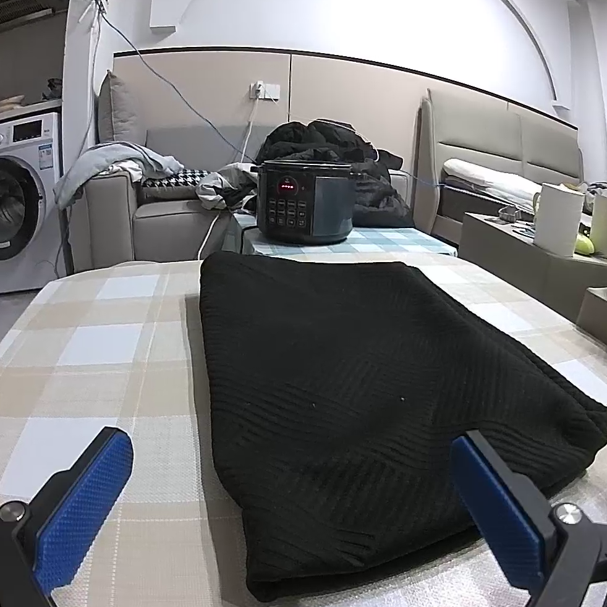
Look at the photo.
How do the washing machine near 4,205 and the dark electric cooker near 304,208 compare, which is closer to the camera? the dark electric cooker
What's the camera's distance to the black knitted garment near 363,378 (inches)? 12.5in
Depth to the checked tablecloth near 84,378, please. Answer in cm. 33.0cm
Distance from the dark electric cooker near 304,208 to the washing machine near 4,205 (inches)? 62.1in
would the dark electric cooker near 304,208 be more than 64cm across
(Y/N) N
